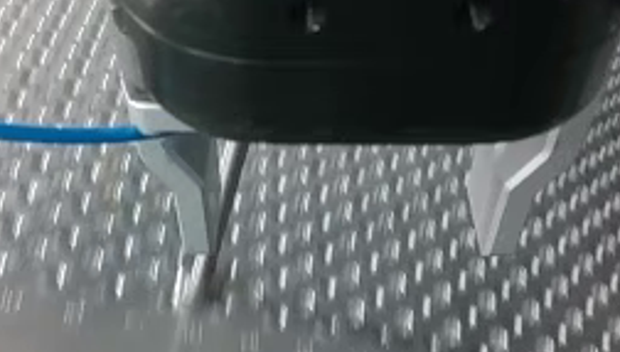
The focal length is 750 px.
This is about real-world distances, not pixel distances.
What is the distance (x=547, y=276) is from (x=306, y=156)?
124 mm

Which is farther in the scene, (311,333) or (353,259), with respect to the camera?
(353,259)

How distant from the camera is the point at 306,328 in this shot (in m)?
0.27

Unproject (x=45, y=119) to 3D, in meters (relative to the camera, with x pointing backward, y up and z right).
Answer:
(-0.327, 0.025, -0.116)

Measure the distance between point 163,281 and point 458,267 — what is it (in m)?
0.13

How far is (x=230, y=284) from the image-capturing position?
0.28m

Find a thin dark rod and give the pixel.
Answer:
(232,193)

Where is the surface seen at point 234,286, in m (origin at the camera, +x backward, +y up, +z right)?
(-0.280, -0.042, -0.028)

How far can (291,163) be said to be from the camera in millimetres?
354

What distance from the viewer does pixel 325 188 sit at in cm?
34.6

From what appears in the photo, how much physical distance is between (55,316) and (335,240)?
0.12 meters

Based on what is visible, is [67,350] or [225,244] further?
[225,244]

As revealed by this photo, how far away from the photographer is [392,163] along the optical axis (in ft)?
1.24

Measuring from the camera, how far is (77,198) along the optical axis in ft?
0.96

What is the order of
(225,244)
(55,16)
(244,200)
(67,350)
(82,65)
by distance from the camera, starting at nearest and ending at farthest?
(67,350) → (225,244) → (244,200) → (82,65) → (55,16)

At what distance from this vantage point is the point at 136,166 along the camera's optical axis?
1.048ft

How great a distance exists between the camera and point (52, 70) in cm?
36.0

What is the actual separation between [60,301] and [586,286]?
231 mm
